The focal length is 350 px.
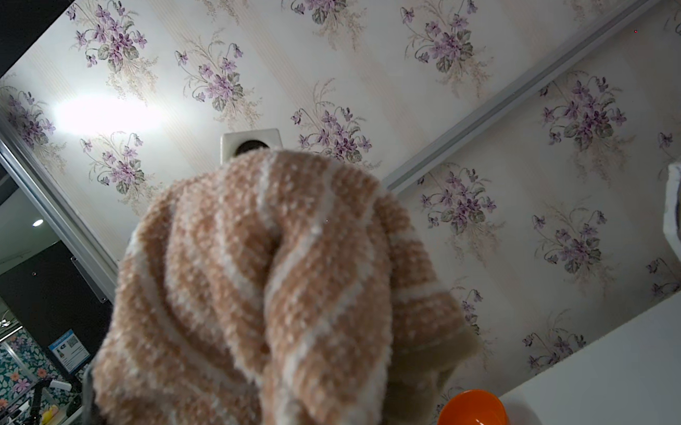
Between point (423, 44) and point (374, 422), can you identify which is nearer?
point (374, 422)

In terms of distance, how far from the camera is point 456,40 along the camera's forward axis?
559 mm

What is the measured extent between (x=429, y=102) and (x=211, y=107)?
0.375m

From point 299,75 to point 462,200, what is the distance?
0.339 m

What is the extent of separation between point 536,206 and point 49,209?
91.1 cm

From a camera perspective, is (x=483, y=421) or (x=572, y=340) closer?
(x=483, y=421)

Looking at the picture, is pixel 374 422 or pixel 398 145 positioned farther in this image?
pixel 398 145

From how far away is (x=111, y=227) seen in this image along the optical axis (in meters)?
0.656

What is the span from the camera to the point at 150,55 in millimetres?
578

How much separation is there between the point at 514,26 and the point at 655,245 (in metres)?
0.408

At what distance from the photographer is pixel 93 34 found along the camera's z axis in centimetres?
57.3

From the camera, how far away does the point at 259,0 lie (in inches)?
21.72

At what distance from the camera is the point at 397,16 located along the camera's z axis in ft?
1.815

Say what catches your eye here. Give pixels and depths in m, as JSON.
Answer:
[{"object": "cloth", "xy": [266, 312], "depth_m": 0.068}]

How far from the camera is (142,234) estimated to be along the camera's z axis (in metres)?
0.080

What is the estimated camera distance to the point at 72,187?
640mm

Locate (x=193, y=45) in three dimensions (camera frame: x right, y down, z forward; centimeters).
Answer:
(-25.6, -27.2, 57.2)

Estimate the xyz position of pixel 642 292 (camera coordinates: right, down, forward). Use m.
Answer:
(0.501, 0.121, 0.645)
